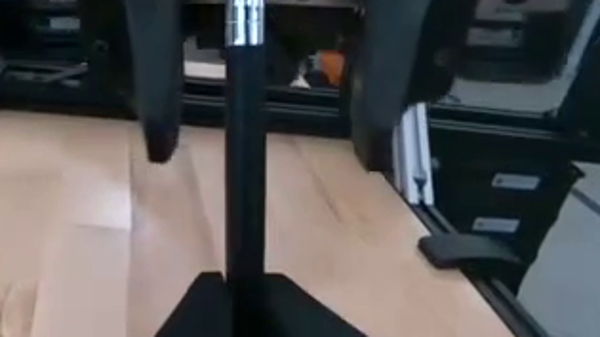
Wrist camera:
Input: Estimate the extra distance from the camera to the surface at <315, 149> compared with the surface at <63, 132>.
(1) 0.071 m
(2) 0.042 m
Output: 1
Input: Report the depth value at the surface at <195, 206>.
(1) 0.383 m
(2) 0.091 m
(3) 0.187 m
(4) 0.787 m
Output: 1
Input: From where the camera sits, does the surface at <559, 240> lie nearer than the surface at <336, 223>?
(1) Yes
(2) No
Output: 2
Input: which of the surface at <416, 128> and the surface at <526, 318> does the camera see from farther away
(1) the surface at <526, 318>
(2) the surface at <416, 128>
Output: 2
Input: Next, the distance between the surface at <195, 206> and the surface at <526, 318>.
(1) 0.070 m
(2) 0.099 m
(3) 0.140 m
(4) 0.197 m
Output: 4
